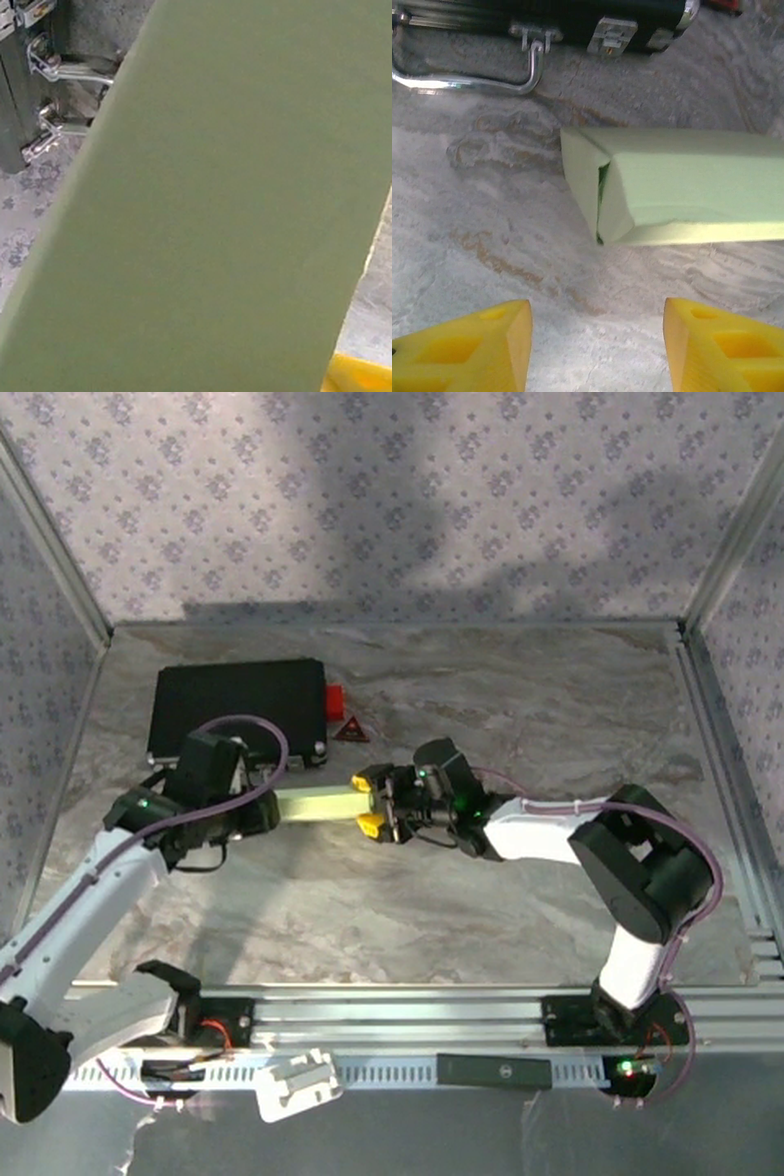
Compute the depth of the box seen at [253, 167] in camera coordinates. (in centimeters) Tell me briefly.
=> Approximately 7.9 cm.
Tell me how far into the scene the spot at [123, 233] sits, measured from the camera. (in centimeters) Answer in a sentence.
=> It's roughly 7.4 cm from the lens.
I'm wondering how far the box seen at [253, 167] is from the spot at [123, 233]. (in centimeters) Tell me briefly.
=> Straight line: 2.0 cm.
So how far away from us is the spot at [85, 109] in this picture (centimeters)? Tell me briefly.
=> Somewhere near 37.3 cm.
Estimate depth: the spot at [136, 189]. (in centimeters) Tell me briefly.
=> 7.5 cm.
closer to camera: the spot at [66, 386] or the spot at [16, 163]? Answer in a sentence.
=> The spot at [66, 386] is the nearer one.
